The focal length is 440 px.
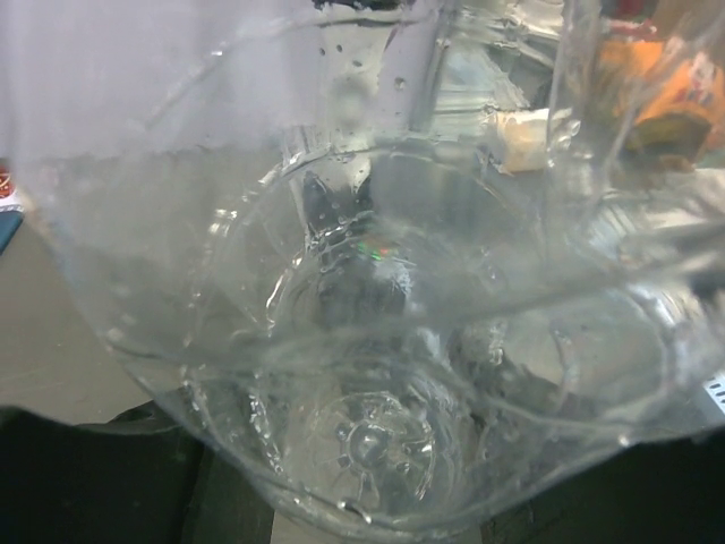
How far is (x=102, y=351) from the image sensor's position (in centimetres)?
49.9

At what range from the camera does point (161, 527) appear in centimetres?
2.9

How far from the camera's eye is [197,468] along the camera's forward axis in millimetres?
32

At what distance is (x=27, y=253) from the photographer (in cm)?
56.6

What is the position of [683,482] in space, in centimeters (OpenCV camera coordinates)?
(2.2, 1.4, 3.0)

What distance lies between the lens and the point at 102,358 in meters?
0.494

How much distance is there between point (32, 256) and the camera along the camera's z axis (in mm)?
565

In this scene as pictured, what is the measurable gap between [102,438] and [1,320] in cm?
62.1

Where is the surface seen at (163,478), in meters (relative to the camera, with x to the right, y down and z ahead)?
(-0.014, 0.015, 0.031)

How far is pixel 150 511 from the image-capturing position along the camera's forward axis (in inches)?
1.16

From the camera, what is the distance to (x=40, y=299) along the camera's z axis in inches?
20.79

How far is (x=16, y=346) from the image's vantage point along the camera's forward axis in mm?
488

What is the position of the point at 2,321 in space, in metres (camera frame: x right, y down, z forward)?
(-0.421, 0.056, 0.504)

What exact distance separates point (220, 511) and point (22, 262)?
0.681m
